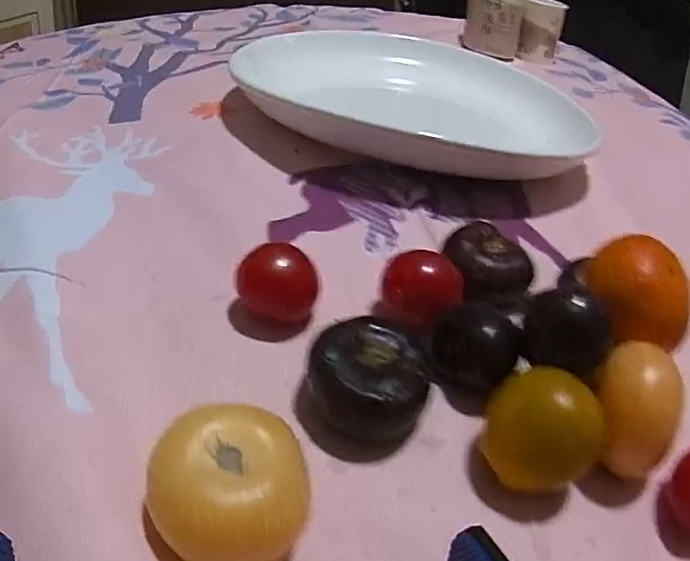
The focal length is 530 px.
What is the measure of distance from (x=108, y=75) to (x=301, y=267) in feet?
1.148

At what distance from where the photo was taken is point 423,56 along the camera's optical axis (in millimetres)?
448

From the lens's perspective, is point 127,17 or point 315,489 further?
point 127,17

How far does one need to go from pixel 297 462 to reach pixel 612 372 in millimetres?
102

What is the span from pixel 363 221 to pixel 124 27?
0.510m

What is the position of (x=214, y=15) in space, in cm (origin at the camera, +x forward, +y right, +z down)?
(60.7, -14.4, -34.6)

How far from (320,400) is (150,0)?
1.379 meters

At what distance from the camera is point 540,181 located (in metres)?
0.323

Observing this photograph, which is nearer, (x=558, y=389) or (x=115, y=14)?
(x=558, y=389)

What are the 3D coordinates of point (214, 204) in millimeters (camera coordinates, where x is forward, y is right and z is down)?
(256, -63, -39)

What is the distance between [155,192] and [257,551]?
204 mm

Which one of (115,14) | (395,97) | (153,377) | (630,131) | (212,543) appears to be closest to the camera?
(212,543)

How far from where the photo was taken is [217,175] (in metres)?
0.279

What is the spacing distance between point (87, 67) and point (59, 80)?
3.6cm

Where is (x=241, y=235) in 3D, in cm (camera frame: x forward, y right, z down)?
(23.7, -4.6, -2.1)

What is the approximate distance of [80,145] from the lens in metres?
0.303

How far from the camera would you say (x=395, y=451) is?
15.8cm

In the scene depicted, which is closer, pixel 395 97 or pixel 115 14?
pixel 395 97

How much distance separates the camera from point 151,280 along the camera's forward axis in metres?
0.205

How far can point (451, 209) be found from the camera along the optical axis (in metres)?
0.276

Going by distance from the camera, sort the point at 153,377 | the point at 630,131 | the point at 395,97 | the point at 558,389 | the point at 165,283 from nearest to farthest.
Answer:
the point at 558,389, the point at 153,377, the point at 165,283, the point at 395,97, the point at 630,131

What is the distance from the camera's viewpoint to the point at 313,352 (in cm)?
15.8

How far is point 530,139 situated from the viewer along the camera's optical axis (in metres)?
0.364
